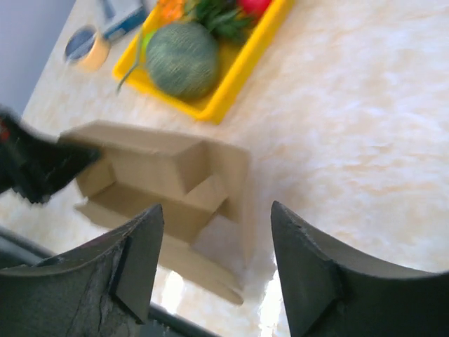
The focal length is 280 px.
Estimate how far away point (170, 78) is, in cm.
41.5
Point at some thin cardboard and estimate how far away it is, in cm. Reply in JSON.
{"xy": [192, 175], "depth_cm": 25.1}
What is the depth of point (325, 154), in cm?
39.2
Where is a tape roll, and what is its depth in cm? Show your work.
Location: (86, 48)
Edge pixels: (75, 65), (100, 34)
Span in the image = √((100 - 75)² + (65 - 34)²) = 40 px
Actual span ≈ 9.0 cm
Depth = focal length · actual span / span in the image = 280 · 9.0 / 40 = 63.0 cm
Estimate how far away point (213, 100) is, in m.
0.413
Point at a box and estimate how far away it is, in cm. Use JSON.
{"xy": [237, 61], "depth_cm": 41.8}
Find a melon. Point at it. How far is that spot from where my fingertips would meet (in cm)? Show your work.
Where the fingertips would meet: at (217, 208), depth ≈ 14.9 cm
Melon: at (181, 53), depth ≈ 39.8 cm
Ahead = object depth - fingertip depth = 39.8 - 14.9 = 24.9 cm
Right of the fingertips ≈ -5.9 cm
Down from the fingertips ≈ -19.1 cm
Total distance = √(ahead² + right² + down²) = √(24.9² + (-5.9)² + (-19.1)²) = 31.9 cm
